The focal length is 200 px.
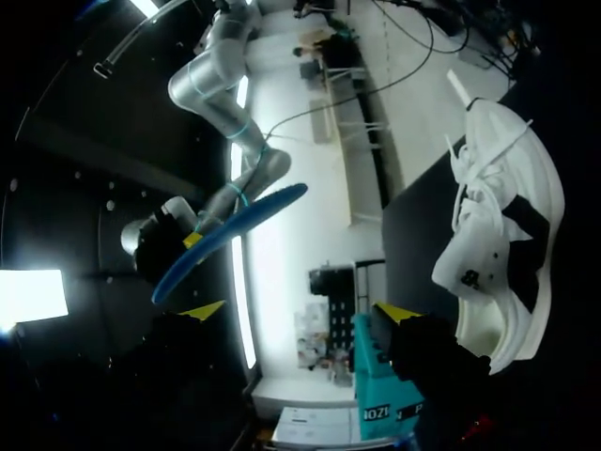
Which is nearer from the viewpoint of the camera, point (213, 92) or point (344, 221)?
point (213, 92)

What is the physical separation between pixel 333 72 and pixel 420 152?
102.28 inches

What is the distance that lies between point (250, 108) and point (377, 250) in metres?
3.734

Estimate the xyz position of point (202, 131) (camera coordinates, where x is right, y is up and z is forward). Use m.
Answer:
(-1.941, 1.951, 3.196)

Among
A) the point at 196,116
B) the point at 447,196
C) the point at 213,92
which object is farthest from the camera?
the point at 196,116

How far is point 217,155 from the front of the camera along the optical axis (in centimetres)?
320.7

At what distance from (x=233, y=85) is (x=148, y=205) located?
2565 mm

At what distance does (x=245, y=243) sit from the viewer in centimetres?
336.0

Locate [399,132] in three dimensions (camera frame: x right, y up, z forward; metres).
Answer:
(1.228, 1.218, 2.046)

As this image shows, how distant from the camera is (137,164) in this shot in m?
1.570

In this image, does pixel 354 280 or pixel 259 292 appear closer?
pixel 354 280

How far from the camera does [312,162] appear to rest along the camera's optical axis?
323.8 cm

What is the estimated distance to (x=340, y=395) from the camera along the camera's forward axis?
2521 mm

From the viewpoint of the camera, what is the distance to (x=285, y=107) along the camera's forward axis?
340.0 cm

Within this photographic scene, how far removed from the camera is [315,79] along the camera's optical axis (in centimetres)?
330.9

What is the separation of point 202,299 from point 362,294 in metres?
2.684

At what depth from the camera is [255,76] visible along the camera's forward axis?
3.609m
